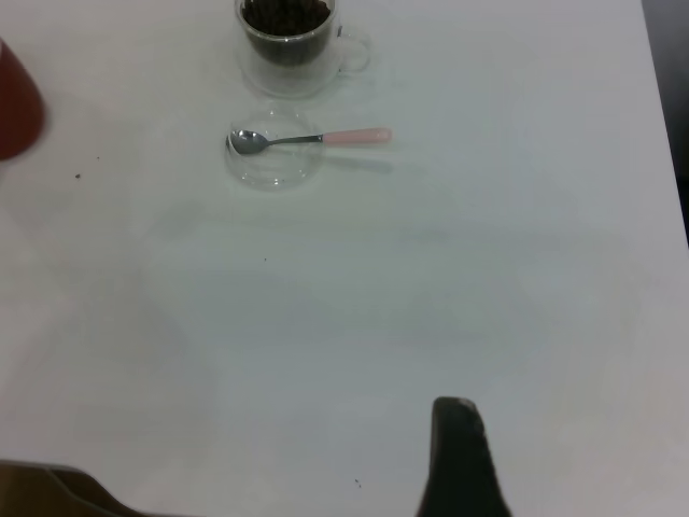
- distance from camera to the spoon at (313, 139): 58.6 centimeters
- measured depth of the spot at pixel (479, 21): 66.0 centimeters
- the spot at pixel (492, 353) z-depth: 49.4 centimeters
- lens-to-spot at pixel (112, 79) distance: 62.2 centimeters
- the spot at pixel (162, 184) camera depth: 56.6 centimeters
